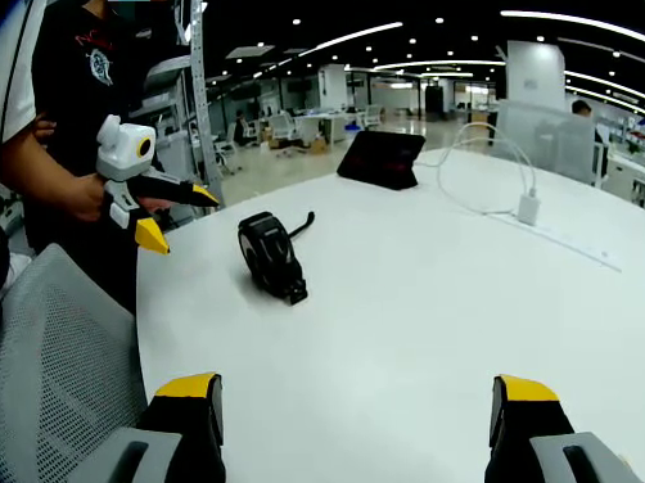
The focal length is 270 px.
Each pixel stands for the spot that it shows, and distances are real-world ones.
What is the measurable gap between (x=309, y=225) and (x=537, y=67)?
5.929 metres

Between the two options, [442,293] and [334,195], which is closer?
[442,293]

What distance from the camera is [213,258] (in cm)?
40.9

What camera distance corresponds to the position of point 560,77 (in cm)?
293.6

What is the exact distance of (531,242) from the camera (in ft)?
1.098

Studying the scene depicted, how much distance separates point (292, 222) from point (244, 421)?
355mm

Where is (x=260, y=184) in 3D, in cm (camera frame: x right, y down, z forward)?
(-75.0, -67.2, 313.2)

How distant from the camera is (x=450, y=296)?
0.271 metres

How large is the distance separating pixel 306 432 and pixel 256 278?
21.0cm

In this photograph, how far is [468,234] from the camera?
0.378 m

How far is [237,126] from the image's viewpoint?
4905 millimetres

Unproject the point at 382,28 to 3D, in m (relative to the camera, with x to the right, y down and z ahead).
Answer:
(0.913, -3.825, 3.694)

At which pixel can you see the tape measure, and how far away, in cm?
[270,253], 29.3 cm

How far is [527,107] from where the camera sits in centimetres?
82.9

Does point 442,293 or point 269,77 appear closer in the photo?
point 442,293

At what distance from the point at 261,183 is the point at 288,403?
316.8cm

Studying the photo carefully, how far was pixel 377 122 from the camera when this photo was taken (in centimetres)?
471.7

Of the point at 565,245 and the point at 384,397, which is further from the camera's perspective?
the point at 565,245
